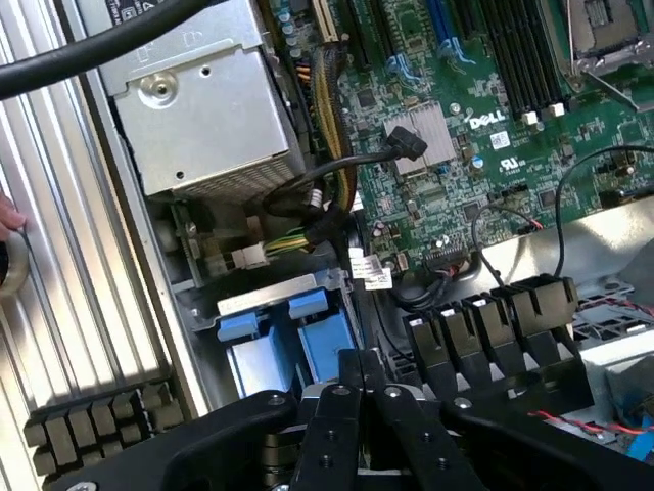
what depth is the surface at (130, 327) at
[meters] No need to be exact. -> Roughly 0.34 m.
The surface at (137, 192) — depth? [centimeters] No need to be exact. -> Roughly 16 cm.
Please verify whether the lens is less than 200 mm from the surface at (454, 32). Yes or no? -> No.
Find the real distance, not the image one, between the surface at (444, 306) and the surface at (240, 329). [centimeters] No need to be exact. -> Roughly 15 cm.
